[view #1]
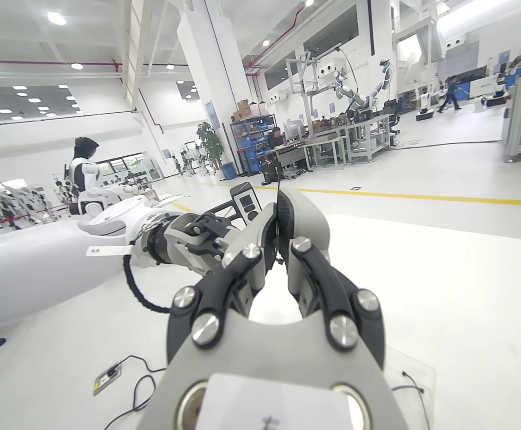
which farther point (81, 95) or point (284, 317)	point (81, 95)
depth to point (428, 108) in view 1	5.5 meters
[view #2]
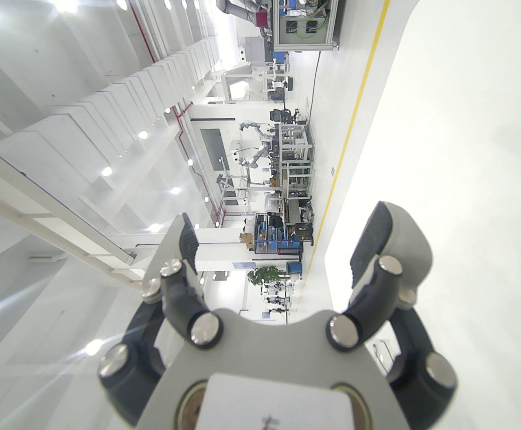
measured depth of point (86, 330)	4.0 meters
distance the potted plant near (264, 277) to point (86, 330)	4.4 meters
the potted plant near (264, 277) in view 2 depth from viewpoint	6.3 meters
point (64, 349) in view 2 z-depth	3.5 meters
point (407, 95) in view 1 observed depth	5.5 meters
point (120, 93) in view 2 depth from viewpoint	3.4 meters
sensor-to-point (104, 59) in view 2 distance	3.6 meters
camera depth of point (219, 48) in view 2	6.0 meters
